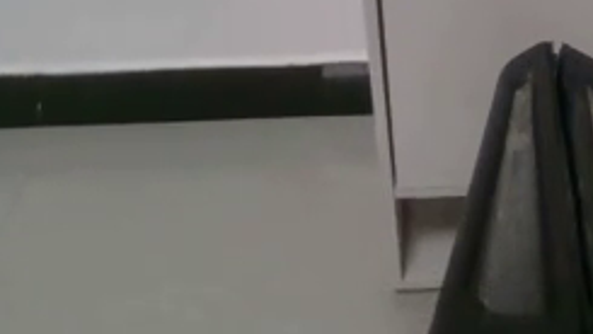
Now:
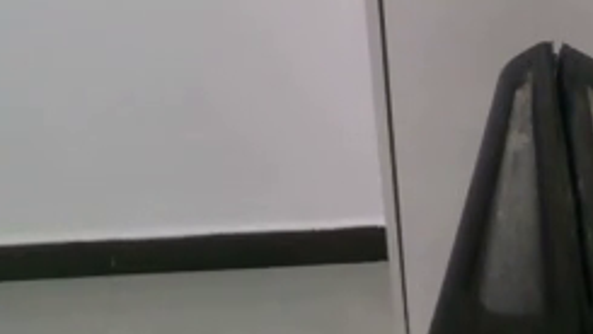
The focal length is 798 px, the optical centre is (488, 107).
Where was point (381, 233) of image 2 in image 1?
[365, 78]
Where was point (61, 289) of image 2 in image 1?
out of view
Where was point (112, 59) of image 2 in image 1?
out of view
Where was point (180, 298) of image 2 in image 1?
[118, 152]
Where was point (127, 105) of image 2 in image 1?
out of view
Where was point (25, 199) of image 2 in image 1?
out of view
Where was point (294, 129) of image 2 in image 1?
out of view
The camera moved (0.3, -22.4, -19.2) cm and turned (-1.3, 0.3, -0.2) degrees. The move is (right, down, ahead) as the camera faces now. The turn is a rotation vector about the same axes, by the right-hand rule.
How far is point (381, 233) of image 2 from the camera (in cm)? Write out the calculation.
In image 1: (365, 78)
Lens distortion: small
Without the rotation = (365, 78) rotated by (1.3, -0.3, 0.2) degrees = (361, 59)
Shift in y = 59 - 233 = -174 px
Pixels from centre = 59 - 107 = -48 px
Depth = (focal length · move down - pixels from centre · move ahead) / shift = (798 · (-22.4) - (-48) · (-19.2)) / (-174) = (-17875.2 - 921.6) / (-174) = -18796.8 / (-174) = 108.0 cm
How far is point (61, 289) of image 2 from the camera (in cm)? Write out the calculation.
In image 1: out of view, so can't triangulate
Depth by eye ≈ 105.0 cm
